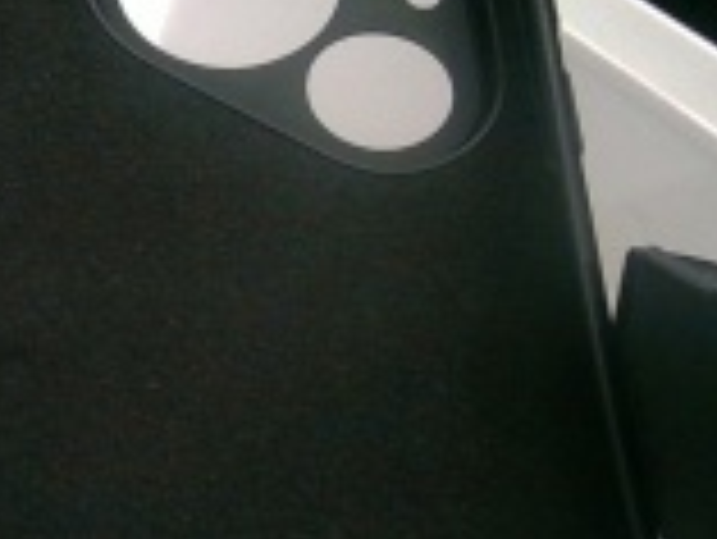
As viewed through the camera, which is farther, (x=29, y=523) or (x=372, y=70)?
(x=372, y=70)

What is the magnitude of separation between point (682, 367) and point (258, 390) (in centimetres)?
3.4

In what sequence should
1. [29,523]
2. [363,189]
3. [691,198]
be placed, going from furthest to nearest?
[691,198], [363,189], [29,523]

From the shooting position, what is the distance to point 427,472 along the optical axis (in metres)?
0.087

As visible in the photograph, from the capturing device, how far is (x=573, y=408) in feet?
0.303

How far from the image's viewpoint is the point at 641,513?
0.090m

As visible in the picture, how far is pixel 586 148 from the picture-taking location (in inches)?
11.27

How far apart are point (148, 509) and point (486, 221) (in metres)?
0.042

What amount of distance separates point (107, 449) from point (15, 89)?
4.0 cm

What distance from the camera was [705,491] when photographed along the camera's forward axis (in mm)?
86

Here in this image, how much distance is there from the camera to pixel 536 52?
109 mm

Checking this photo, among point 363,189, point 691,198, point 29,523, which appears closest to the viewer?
point 29,523

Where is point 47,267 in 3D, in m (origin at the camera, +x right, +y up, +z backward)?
(-0.029, 0.000, -0.089)

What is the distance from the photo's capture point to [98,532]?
0.255 ft

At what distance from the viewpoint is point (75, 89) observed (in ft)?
0.324

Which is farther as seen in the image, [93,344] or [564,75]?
[564,75]

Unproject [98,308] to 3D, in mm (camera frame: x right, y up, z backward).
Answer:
(-23, -4, -88)

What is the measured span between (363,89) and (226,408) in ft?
0.127

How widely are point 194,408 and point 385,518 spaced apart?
0.018m

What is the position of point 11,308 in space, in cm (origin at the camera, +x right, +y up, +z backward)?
(-3.1, -0.3, -8.6)

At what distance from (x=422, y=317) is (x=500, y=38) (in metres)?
0.033

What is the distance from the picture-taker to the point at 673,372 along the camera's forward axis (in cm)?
8.9
